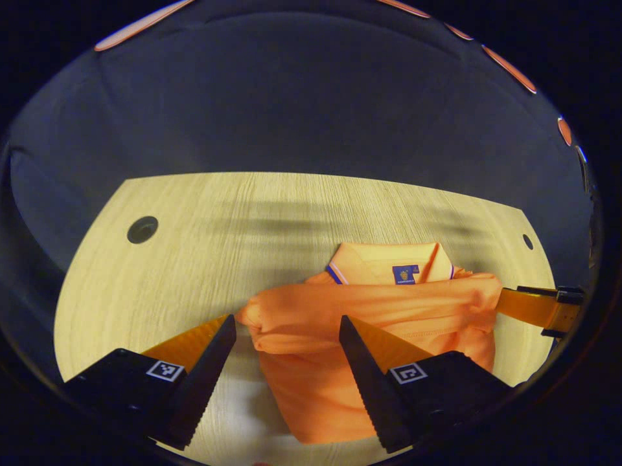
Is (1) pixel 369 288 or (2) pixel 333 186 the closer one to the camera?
(1) pixel 369 288

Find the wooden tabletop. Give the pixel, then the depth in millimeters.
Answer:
[197,259], 229 millimeters

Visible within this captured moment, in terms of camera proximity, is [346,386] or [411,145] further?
[411,145]

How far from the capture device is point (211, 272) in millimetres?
221

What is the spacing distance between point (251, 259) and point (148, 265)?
144mm

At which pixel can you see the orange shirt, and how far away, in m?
[319,371], 0.156 m

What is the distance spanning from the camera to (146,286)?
18.8 centimetres

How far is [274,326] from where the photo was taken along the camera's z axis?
177 mm

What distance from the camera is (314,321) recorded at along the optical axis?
0.609 feet

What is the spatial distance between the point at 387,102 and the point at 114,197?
20.38 inches

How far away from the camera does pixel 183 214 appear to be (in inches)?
10.71

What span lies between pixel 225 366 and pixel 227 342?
0.078 metres

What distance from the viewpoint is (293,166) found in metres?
0.329

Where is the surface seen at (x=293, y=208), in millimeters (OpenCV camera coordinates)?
(-26, -43, 310)

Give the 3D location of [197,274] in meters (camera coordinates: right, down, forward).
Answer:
(-0.134, 0.056, 0.216)

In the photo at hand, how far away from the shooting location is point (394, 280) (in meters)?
0.241

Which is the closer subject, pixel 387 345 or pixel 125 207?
pixel 387 345

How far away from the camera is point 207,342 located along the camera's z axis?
93 mm

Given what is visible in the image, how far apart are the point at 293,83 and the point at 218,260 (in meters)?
0.271
